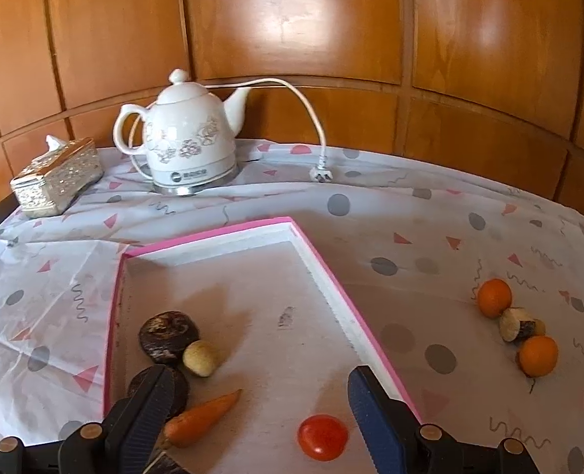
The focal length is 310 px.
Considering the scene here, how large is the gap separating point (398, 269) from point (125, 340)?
0.272m

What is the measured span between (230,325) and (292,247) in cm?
11.7

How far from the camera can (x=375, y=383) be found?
9.5cm

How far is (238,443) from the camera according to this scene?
159 millimetres

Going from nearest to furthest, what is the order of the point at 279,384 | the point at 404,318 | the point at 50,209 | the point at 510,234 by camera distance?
1. the point at 279,384
2. the point at 404,318
3. the point at 510,234
4. the point at 50,209

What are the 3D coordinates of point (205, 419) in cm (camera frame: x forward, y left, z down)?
(16.0, 5.2, 11.1)

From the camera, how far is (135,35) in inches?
18.37

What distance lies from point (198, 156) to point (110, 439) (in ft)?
1.394

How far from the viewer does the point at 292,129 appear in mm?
547

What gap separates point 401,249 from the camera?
340mm

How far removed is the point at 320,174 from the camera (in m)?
0.457

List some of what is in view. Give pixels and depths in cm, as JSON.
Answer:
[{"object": "pink-rimmed tray", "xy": [315, 258], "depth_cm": 27.8}, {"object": "carrot", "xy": [202, 417], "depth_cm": 15.9}, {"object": "red tomato", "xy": [323, 438], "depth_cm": 14.7}, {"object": "small pale round fruit", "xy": [201, 358], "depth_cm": 19.1}, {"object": "white kettle", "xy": [190, 136], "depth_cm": 41.5}, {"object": "tissue box", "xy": [57, 177], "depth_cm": 43.1}]

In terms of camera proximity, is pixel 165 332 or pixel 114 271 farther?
pixel 114 271

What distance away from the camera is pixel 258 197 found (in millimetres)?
398

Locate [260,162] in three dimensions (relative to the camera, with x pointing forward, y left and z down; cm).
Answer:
(54.8, 5.4, -13.6)

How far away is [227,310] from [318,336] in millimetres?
81

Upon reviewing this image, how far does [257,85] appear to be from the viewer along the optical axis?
20.30 inches

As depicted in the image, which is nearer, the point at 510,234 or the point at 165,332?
the point at 165,332
